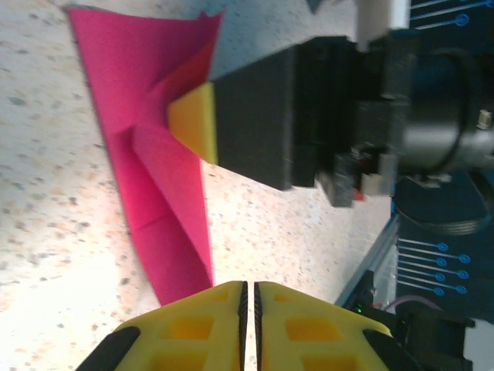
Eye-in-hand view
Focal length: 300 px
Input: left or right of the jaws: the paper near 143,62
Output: left
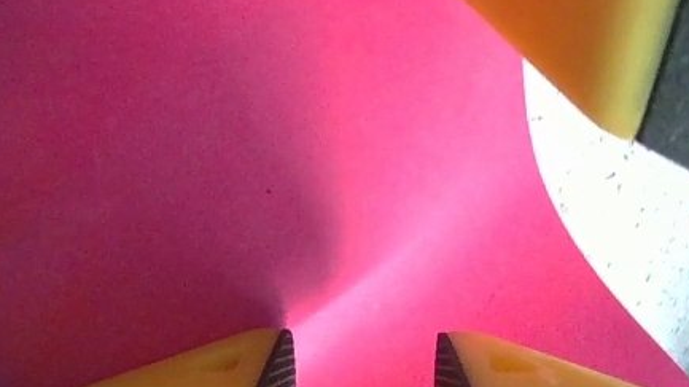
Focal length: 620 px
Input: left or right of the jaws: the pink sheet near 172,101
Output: left
